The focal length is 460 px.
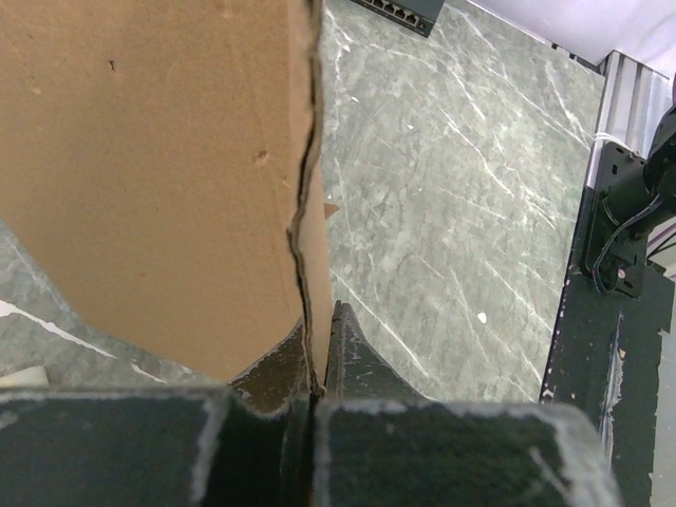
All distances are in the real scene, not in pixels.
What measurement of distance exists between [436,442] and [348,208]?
0.407m

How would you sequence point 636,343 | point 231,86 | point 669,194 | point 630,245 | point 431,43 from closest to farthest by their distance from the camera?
1. point 231,86
2. point 669,194
3. point 636,343
4. point 630,245
5. point 431,43

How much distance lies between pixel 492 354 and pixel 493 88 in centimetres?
33.3

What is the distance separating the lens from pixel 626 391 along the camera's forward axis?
1.369 ft

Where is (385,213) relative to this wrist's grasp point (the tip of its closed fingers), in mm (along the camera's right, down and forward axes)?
(47, -57, 293)

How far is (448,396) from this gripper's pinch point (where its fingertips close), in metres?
0.272

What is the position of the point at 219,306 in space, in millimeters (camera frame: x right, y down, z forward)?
(-49, 22, 190)

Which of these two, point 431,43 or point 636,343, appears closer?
point 636,343

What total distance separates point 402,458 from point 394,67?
1.810 feet

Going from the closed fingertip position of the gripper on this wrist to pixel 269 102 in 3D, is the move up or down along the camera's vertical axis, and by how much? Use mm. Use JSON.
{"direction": "up", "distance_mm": 50}

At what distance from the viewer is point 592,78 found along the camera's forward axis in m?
0.610

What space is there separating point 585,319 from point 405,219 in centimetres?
20.6

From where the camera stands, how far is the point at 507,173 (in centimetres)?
50.1

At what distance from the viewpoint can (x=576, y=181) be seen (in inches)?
20.51

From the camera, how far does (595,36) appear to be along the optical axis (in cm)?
64.1

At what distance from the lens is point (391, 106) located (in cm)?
50.1

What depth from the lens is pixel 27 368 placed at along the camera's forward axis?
32.3 cm

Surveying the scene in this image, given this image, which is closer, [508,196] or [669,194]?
[669,194]

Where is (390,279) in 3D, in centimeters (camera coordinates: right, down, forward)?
(4.8, 2.3, 41.4)

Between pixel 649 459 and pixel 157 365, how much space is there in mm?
429

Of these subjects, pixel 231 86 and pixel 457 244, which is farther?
pixel 457 244

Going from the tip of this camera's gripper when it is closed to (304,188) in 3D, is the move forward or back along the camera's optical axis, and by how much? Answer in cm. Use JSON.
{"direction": "back", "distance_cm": 3.9}

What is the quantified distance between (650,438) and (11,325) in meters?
0.539

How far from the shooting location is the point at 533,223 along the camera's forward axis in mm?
481

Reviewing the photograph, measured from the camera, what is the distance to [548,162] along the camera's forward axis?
524 mm

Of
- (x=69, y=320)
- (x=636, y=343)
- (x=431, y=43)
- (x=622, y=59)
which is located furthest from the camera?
(x=622, y=59)

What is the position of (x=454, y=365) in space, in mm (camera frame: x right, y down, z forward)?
(102, 98, 395)
